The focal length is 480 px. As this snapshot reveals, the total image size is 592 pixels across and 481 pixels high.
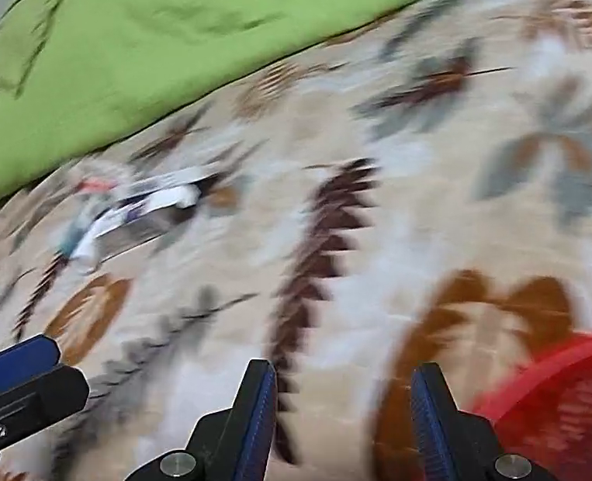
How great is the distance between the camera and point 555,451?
0.198 metres

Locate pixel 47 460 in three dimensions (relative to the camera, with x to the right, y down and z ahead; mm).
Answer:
(-210, 178, 326)

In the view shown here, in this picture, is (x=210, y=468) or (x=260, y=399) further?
(x=260, y=399)

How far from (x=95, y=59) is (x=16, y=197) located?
0.309 m

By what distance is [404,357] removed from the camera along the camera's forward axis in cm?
24.8

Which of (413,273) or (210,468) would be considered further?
(413,273)

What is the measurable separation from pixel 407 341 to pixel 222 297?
0.148 m

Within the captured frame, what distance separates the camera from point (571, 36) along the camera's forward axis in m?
0.362

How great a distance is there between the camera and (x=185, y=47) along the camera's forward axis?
2.319 feet

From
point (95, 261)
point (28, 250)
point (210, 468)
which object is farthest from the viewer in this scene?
point (28, 250)

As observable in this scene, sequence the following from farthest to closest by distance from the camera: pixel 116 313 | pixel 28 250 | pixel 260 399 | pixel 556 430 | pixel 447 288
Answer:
pixel 28 250 → pixel 116 313 → pixel 447 288 → pixel 556 430 → pixel 260 399

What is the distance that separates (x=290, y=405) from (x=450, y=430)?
0.617ft

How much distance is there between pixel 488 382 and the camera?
0.221 metres

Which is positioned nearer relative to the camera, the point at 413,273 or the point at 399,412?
the point at 399,412

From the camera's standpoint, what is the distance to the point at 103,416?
1.054 feet

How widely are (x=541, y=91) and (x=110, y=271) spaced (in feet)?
1.423

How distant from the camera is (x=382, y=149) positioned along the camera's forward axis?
1.241ft

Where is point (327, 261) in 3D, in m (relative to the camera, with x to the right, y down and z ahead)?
(0.021, 0.014, 0.316)

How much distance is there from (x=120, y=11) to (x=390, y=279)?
718mm

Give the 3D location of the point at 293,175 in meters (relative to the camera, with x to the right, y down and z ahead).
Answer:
(-0.002, -0.056, 0.414)

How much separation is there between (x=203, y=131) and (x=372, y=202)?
325 mm

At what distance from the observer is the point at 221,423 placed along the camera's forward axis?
9.5cm

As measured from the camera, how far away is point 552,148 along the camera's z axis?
0.938 feet
